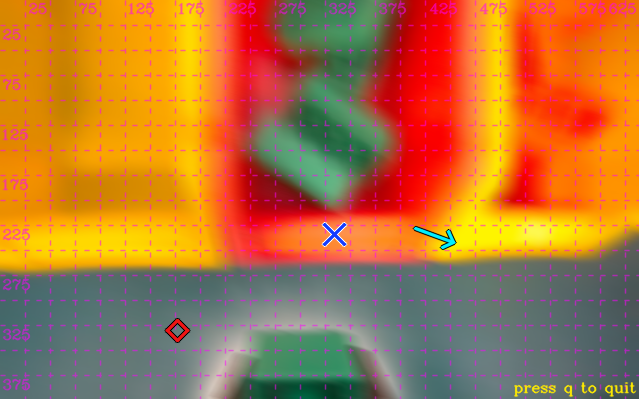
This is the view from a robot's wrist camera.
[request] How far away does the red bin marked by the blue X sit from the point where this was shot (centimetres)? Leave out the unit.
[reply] 15.0
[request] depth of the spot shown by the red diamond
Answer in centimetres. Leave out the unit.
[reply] 17.5
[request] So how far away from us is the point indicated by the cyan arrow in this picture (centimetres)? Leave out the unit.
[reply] 16.1
